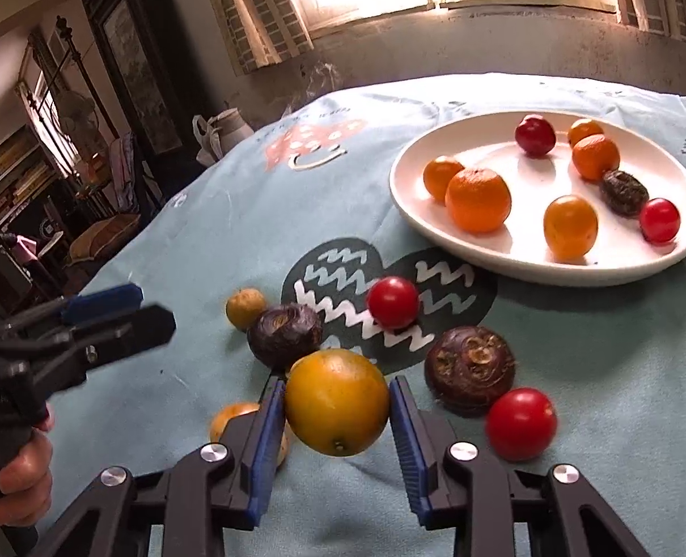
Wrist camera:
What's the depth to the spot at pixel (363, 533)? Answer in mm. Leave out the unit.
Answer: 119
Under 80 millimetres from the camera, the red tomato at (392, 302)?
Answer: No.
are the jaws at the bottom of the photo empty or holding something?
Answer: holding a round yellow-orange fruit
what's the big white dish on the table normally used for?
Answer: serving or holding food
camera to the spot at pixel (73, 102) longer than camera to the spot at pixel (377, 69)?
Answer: Yes.
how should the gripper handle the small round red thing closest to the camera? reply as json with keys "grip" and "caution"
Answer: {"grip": "close gently around its sides", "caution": "it could roll away or get squashed if squeezed too hard"}
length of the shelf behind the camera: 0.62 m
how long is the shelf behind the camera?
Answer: the shelf behind the camera is 0.62 m long.
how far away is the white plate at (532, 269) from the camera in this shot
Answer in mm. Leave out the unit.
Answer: 152
